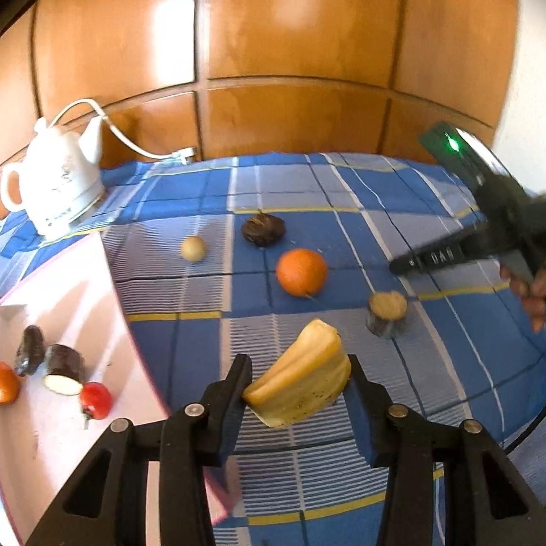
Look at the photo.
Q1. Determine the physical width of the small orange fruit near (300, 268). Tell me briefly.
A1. Somewhere near 4.1 cm.

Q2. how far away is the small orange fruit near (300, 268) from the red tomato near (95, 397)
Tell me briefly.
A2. That's roughly 18.1 cm.

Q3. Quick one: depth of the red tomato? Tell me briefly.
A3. 12.2 cm from the camera.

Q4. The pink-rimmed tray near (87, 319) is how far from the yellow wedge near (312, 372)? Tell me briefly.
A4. About 22.1 cm.

